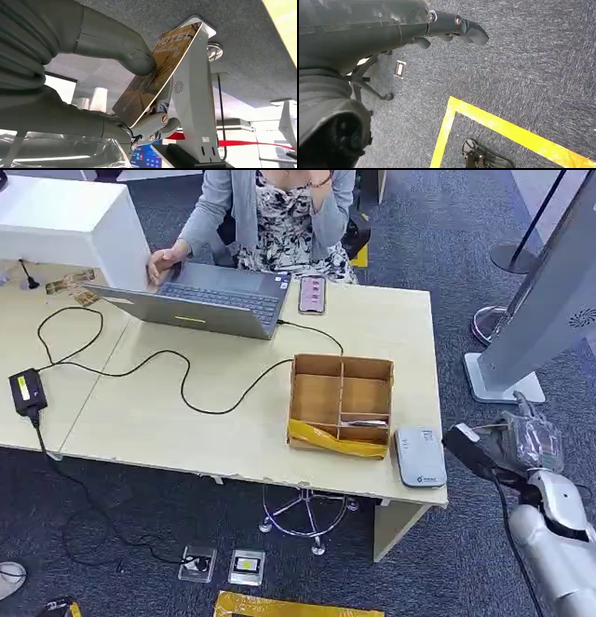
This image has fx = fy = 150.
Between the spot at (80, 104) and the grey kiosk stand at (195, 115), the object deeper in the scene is the spot at (80, 104).
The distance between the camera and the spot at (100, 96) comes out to 274cm.
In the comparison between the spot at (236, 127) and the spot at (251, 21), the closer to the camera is the spot at (251, 21).
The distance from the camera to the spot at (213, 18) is 112cm.
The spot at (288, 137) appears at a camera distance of 258cm.
